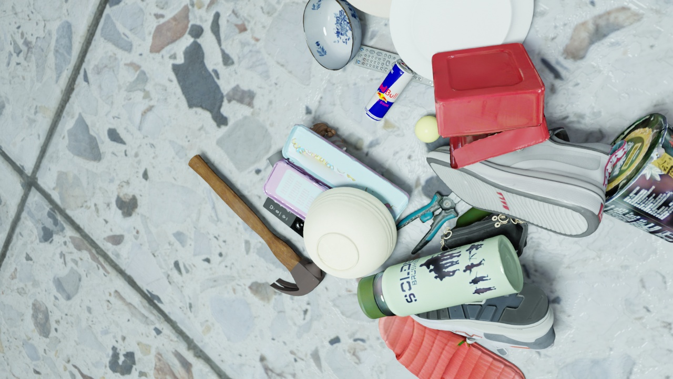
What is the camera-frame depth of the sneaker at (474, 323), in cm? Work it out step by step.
Edges: (419, 323), (542, 289)
Real size parallel to the image plane ≈ 18.8 cm
Size in the image = √((542 − 419)² + (323 − 289)²) = 128 px
Focal length ≈ 480 px
Distance = focal length × real size / size in the image = 480 × 18.8 / 128 = 70.5 cm
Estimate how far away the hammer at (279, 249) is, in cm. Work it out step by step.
Edges: (188, 163), (317, 285)
Real size parallel to the image plane ≈ 31.6 cm
Size in the image = √((317 − 188)² + (285 − 163)²) = 178 px
Distance = focal length × real size / size in the image = 480 × 31.6 / 178 = 85.2 cm
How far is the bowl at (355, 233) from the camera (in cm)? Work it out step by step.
Edges: (303, 232), (396, 232)
Real size parallel to the image plane ≈ 14.4 cm
Size in the image = 396 − 303 = 93 px
Distance = focal length × real size / size in the image = 480 × 14.4 / 93 = 74.3 cm
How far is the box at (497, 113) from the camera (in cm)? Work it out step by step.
Edges: (479, 47), (493, 157)
Real size parallel to the image plane ≈ 14.2 cm
Size in the image = √((493 − 479)² + (157 − 47)²) = 111 px
Distance = focal length × real size / size in the image = 480 × 14.2 / 111 = 61.4 cm
